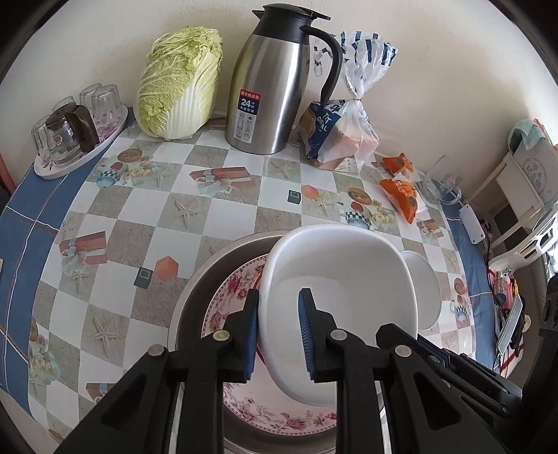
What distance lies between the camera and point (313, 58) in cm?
25.5

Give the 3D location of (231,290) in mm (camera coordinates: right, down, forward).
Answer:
(-43, 46, 191)

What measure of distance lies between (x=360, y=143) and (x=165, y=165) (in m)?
0.33

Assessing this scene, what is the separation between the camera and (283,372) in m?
0.09

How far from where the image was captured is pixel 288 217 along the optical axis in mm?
310

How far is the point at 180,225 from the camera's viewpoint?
10.27 inches

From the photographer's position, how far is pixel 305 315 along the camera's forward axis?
0.10 metres

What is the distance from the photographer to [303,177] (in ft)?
1.18

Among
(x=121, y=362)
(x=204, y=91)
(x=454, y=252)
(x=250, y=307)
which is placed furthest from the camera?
(x=454, y=252)

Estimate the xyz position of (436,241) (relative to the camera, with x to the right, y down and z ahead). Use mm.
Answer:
(352, 4, 381)

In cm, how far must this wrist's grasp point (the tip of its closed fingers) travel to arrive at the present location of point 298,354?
4.7

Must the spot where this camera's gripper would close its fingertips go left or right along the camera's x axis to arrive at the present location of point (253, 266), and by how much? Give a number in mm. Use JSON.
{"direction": "left", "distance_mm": 24}

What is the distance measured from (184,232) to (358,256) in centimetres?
21.1

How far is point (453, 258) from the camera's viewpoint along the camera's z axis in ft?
1.23

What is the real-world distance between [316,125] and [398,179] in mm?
207

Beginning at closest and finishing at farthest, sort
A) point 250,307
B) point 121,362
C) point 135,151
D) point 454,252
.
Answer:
point 250,307 → point 121,362 → point 135,151 → point 454,252

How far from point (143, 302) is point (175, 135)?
280mm

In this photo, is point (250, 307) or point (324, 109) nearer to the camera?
point (250, 307)

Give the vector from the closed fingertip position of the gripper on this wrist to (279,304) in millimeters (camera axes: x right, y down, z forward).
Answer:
(1, 10, 14)

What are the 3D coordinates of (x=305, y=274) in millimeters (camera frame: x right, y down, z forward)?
(21, 26, 162)

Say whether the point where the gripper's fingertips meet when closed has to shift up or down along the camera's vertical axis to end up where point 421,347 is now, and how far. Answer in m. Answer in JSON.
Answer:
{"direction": "down", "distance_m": 0.030}

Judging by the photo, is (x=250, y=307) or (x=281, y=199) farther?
(x=281, y=199)

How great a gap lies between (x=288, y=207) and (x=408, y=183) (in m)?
0.27

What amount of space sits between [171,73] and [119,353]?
14.41 inches

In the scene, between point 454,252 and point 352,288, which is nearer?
point 352,288

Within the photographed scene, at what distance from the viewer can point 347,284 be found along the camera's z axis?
0.543ft

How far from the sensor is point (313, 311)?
0.10 meters
